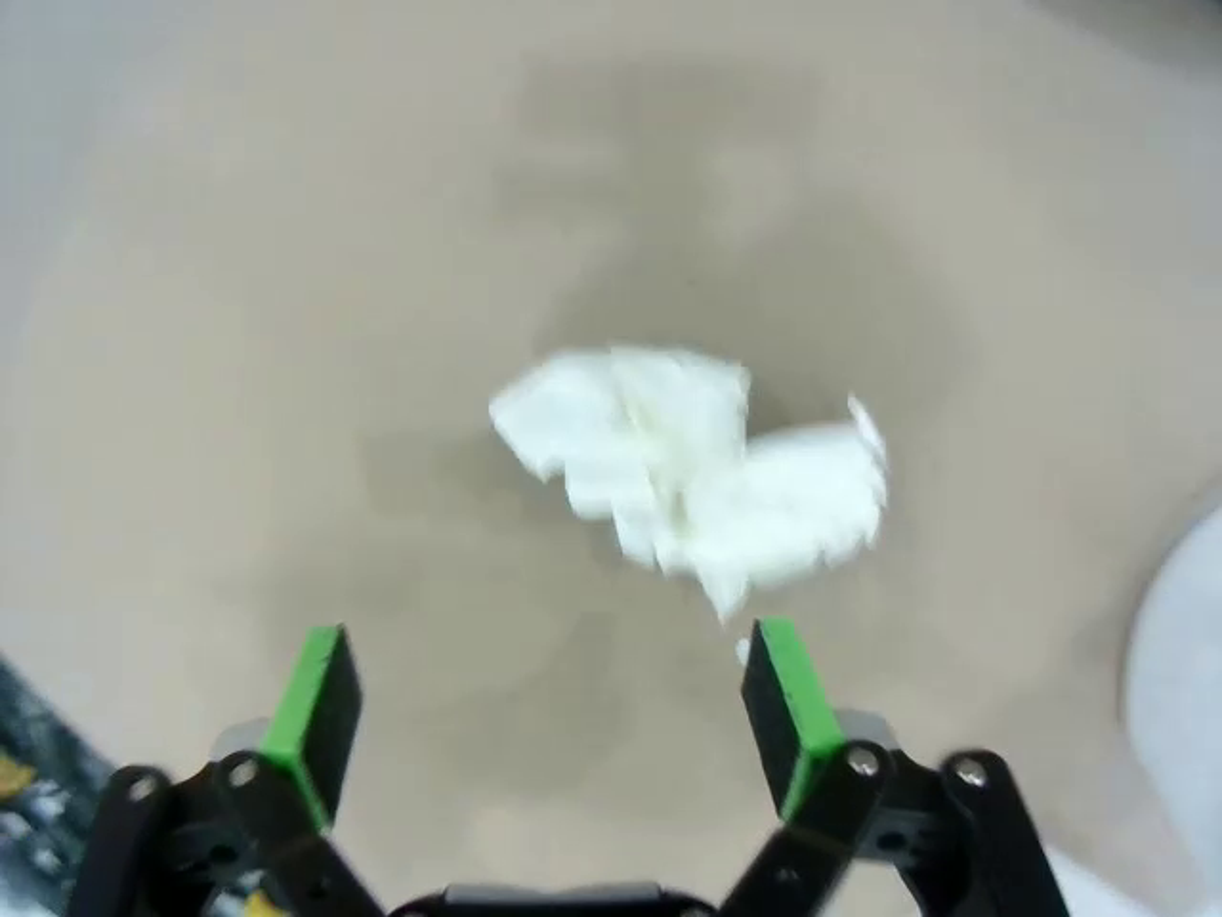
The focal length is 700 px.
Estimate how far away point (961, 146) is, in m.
0.161
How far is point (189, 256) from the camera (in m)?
0.189
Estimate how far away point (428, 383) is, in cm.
19.9
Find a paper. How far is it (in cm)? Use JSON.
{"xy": [642, 428], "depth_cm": 16.8}
